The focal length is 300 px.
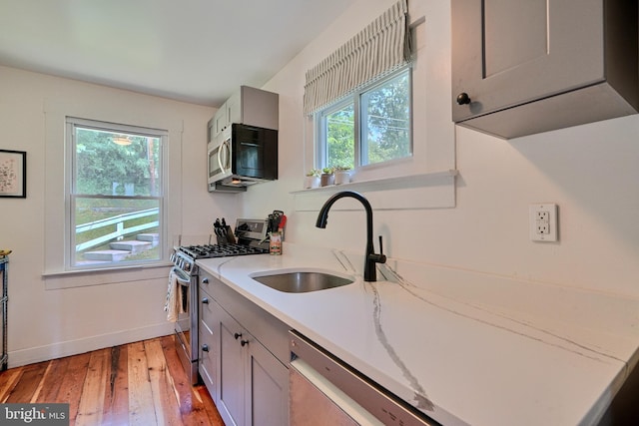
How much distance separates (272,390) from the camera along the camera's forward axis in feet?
3.55

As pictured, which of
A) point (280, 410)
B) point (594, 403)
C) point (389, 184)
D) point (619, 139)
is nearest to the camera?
point (594, 403)

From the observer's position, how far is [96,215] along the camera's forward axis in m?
2.82

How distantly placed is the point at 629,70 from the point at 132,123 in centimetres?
342

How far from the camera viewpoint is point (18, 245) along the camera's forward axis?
96.6 inches

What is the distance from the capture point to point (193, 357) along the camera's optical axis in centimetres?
214

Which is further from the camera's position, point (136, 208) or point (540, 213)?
point (136, 208)

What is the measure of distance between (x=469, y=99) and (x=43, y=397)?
2.99 m

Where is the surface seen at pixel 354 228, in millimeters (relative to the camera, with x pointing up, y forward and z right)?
(-91, 1711, 202)

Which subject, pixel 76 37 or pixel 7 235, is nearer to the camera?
pixel 76 37

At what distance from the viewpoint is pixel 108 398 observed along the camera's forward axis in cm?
200

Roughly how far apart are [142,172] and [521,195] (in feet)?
10.6

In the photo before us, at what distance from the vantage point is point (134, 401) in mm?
1971

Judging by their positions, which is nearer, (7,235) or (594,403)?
(594,403)

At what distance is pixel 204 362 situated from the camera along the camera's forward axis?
2.02 meters

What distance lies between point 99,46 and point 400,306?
2.64 m

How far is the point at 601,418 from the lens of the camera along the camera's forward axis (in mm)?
539

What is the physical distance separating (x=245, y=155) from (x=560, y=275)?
7.05 ft

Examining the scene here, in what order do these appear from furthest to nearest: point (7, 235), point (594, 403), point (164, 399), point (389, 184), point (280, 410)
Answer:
1. point (7, 235)
2. point (164, 399)
3. point (389, 184)
4. point (280, 410)
5. point (594, 403)

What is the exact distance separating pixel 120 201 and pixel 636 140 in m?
3.50

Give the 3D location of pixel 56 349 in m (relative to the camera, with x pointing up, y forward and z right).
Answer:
(-1.18, 2.58, -2.26)

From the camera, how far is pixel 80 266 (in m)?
2.72

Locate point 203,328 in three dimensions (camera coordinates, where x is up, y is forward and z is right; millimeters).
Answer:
(-774, 2006, -777)
